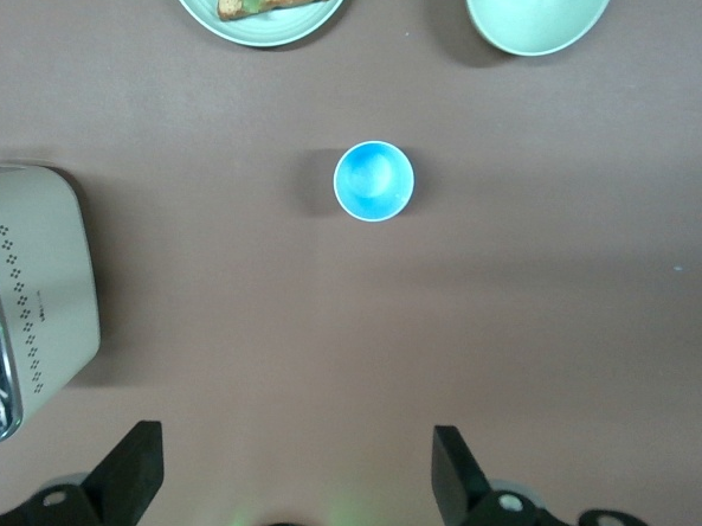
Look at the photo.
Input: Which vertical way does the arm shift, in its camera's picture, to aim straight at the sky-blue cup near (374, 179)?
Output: up
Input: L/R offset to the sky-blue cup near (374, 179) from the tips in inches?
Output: 2.5 to the right
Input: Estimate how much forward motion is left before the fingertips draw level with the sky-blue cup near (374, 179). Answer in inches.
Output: 14.4
